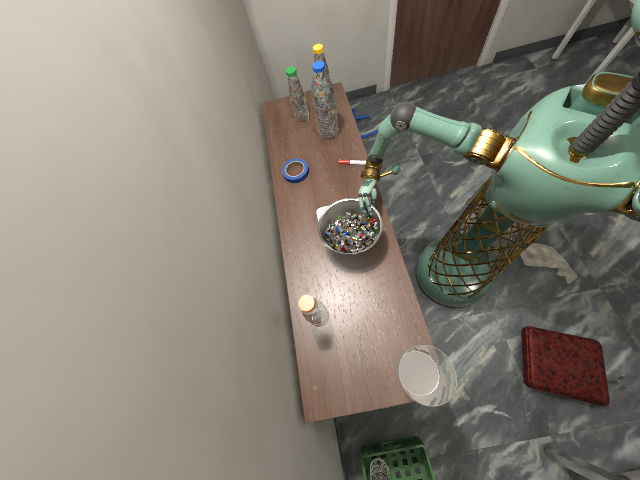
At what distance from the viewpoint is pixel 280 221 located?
1.061m

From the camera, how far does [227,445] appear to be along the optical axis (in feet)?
1.251

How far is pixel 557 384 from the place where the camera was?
129.2cm

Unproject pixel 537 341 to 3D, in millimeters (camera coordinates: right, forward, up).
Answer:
(1122, 1377, -524)

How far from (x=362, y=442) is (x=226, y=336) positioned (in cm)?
133.1

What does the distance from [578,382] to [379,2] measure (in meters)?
2.495

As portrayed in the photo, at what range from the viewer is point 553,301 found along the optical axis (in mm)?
1513

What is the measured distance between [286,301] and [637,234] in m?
2.132

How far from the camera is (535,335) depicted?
1.389 metres

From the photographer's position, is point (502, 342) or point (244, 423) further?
point (502, 342)

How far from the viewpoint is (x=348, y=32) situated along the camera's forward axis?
1931 mm

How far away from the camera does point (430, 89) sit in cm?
233.4

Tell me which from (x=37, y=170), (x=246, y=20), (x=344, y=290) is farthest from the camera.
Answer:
(x=246, y=20)

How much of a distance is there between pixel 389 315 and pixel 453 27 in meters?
2.363

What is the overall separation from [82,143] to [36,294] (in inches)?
5.96

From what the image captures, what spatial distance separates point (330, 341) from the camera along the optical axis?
84.8 centimetres

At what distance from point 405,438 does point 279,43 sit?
2.573m

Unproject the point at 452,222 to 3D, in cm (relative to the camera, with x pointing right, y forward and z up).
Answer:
(89.3, 179.8, 11.8)

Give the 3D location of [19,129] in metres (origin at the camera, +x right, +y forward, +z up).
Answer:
(-0.231, 0.205, 0.085)

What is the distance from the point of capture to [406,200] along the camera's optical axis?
1.918 meters

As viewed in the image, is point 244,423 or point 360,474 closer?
point 244,423

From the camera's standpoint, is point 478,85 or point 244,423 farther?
point 478,85

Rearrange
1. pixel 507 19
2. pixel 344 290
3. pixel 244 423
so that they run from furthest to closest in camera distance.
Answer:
pixel 507 19
pixel 344 290
pixel 244 423
